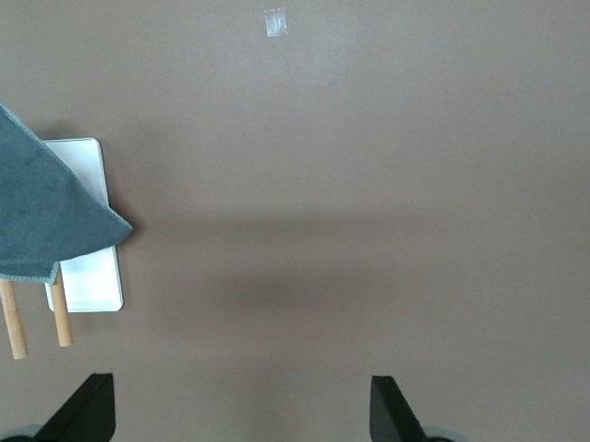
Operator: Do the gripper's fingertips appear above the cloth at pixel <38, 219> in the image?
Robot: No.
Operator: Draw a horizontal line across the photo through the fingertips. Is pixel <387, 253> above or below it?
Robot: Above.
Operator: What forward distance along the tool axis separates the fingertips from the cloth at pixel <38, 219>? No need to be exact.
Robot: 12 inches.
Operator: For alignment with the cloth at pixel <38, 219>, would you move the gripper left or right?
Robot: Left.
